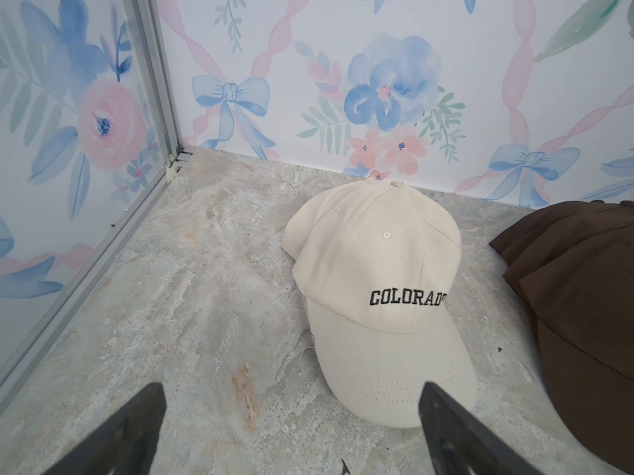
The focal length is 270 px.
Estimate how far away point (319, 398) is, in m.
0.268
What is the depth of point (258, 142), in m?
0.538
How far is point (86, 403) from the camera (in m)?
0.242
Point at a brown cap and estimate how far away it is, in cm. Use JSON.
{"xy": [590, 256], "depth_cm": 29.8}
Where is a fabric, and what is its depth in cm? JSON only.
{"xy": [373, 241], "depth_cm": 26.3}
